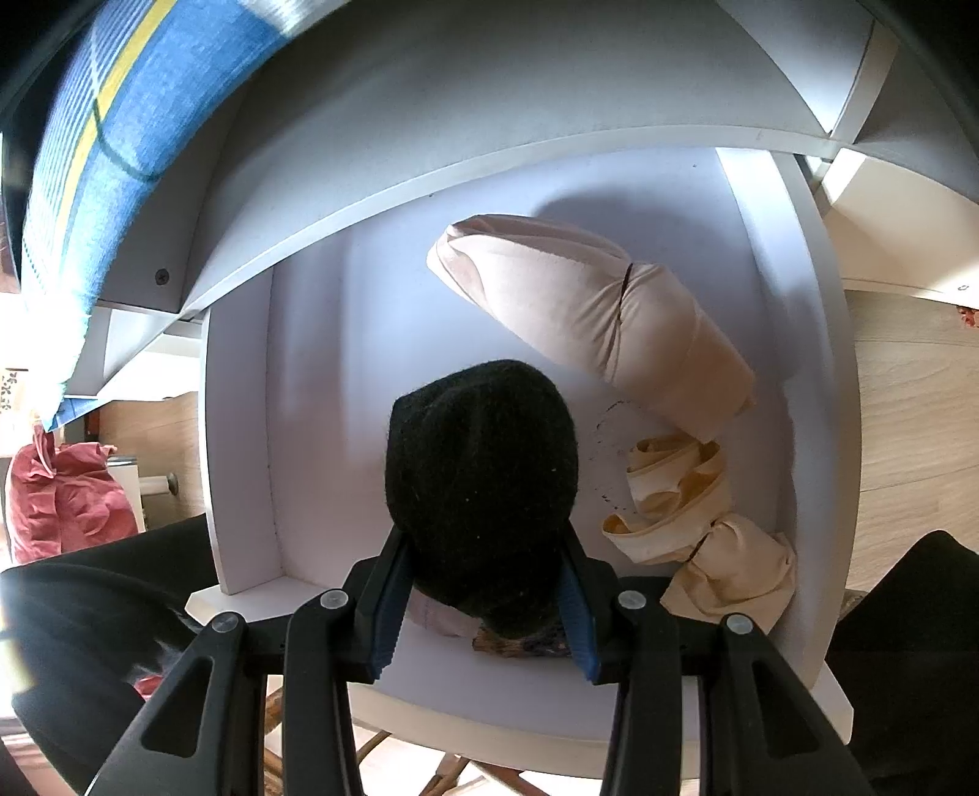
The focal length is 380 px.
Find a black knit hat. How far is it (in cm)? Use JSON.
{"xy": [483, 465], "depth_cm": 9.7}
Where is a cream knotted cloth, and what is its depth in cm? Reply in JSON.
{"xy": [691, 521], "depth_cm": 16.0}
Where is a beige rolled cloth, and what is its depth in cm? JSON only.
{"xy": [600, 324], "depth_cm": 15.8}
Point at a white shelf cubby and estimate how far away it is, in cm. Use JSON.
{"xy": [343, 380], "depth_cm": 27.8}
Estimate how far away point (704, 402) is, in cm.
15.5
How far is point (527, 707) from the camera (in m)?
0.154
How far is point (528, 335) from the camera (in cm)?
18.1
